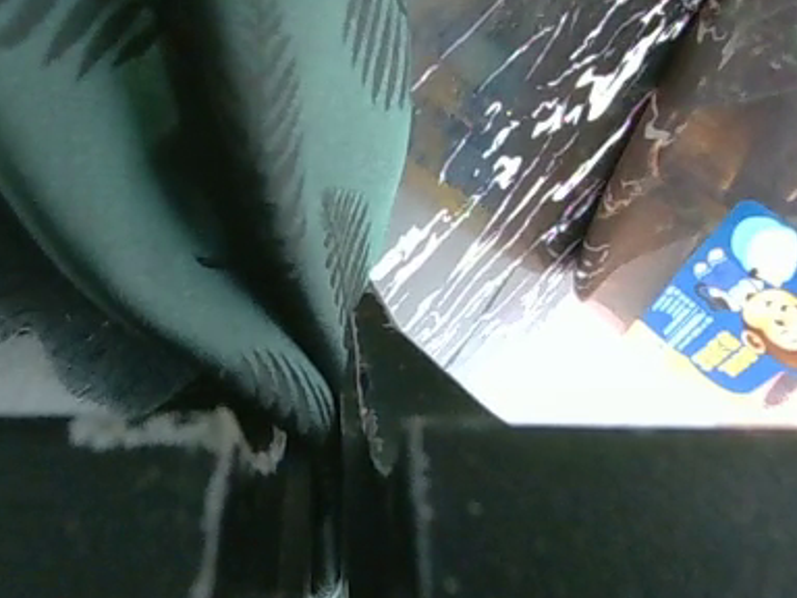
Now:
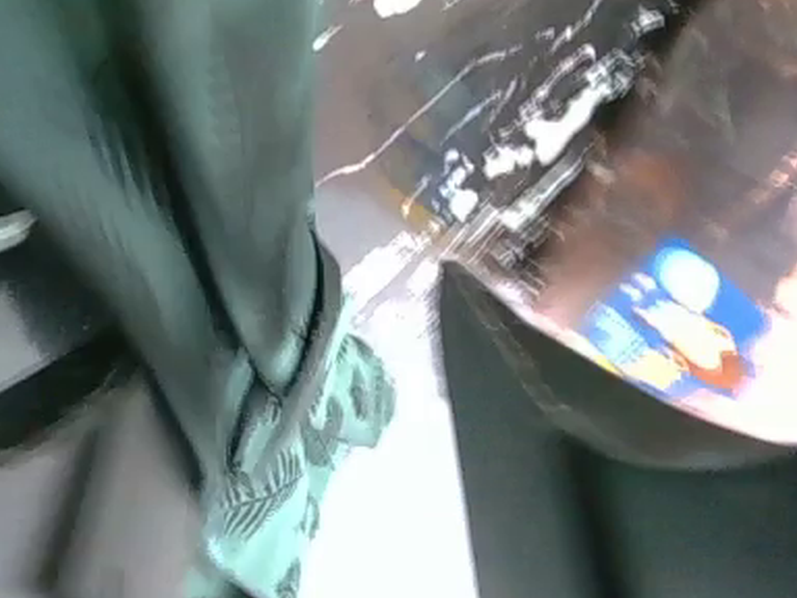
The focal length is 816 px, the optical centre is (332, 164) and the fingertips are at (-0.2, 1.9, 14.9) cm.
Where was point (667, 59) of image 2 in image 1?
out of view
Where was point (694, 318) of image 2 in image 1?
[773, 293]
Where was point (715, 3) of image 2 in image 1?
out of view
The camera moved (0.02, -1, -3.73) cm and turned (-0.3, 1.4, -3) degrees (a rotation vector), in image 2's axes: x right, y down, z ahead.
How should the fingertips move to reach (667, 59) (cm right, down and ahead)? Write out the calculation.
Same point in image 1: out of view, so can't triangulate
Depth by eye ≈ 31.8 cm
Right of the camera = (x − centre x) × depth ÷ focal length = (667 − 332) × 31.8 ÷ 816 = 13.1 cm
Down from the camera = (y − centre y) × depth ÷ focal length = (59 − 164) × 31.8 ÷ 816 = -4.1 cm
Offset = (right, down, depth) − fingertips = (13.1, -4.1, 31.8) − (-0.2, 1.9, 14.9) = (13.3, -6.0, 16.9) cm
Would the fingertips close on that exact spot? no
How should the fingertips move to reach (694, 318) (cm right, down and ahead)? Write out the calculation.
Same point in image 1: (773, 293)
Lens distortion: small
Without the rotation = (773, 293) rotated by (0.3, -1.4, 3) degrees = (740, 309)
Disparity in x = 740 − 694 = 46 px
Pixels from centre = 740 − 332 = 408 px
Depth = (focal length × move right − pixels from centre × move ahead) ÷ disparity = (816 × 0.02 − 408 × (-3.73)) ÷ 46 = (16.32 − (-1521.84)) ÷ 46 = 1538.16 ÷ 46 = 33.4 cm
Right of the camera ≈ 15.0 cm
Down from the camera ≈ 6.4 cm
Offset = (right, down, depth) − fingertips = (15.0, 6.4, 33.4) − (-0.2, 1.9, 14.9) = (15.2, 4.5, 18.5) cm
Would the fingertips close on that exact spot? no
